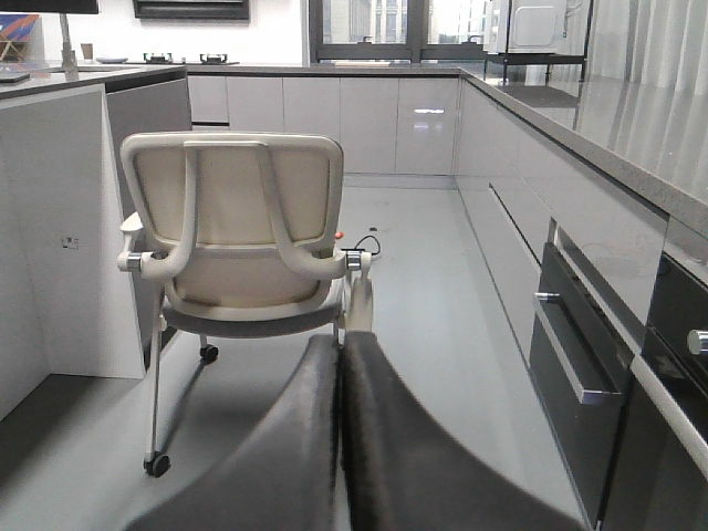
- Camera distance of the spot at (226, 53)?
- around 4.069 metres
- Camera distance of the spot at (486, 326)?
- around 1.982 metres
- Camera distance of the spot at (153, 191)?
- around 1.093 metres
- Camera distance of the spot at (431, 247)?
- around 2.728 metres
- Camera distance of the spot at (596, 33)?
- around 2.714 metres
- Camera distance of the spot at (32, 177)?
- around 1.512 metres
